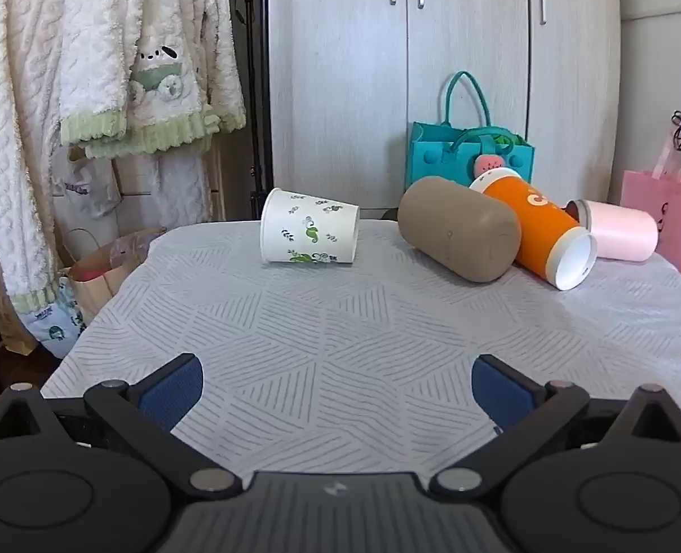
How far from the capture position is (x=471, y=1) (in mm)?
871

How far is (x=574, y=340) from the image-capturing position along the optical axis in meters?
0.28

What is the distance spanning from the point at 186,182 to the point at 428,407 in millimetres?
949

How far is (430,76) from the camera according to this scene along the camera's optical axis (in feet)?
3.14

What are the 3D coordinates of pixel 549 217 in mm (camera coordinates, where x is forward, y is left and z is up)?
(347, -189, 52)

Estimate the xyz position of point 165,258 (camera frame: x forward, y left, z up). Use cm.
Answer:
(39.1, 17.2, 1.7)

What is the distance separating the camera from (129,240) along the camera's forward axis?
105.2 centimetres

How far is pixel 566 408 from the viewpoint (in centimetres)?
8.4

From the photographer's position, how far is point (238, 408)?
8.80 inches

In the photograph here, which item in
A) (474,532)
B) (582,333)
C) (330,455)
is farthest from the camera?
(582,333)

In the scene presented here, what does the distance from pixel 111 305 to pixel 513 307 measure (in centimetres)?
32.7

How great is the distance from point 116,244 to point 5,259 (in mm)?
386

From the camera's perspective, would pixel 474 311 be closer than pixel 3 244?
Yes

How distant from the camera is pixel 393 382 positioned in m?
0.25

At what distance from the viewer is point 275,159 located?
102.8 cm

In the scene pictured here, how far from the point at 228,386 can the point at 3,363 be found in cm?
135.9

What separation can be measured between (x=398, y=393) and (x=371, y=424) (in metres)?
0.03

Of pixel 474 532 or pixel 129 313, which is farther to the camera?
pixel 129 313

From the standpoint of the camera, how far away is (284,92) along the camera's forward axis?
0.96m

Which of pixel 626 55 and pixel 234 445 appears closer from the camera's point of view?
pixel 234 445

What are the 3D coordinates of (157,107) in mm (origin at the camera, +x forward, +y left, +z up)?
(660, 327, 299)

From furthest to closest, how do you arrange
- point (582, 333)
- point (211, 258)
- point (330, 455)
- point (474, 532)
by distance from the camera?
point (211, 258) → point (582, 333) → point (330, 455) → point (474, 532)

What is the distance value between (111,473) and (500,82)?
3.795 ft
